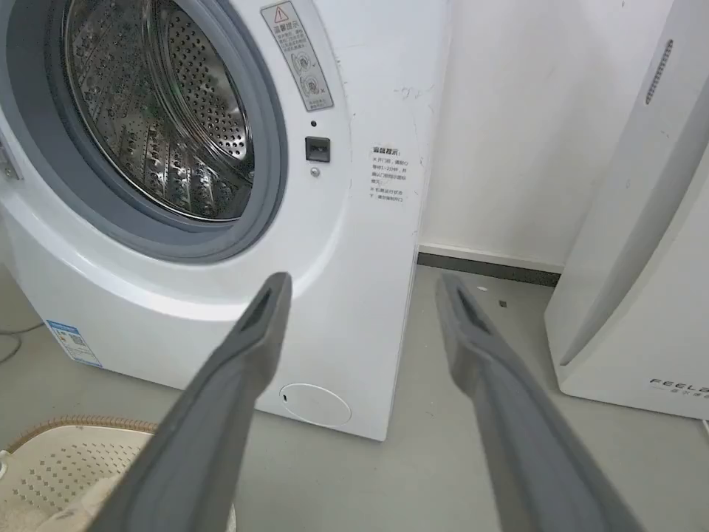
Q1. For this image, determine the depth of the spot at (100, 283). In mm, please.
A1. 506

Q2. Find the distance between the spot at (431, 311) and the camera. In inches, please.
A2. 33.4

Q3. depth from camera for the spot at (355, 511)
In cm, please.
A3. 52.1

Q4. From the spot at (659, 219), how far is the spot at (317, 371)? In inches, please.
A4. 19.5

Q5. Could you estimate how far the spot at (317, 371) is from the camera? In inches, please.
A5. 19.7

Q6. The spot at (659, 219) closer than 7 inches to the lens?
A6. No.

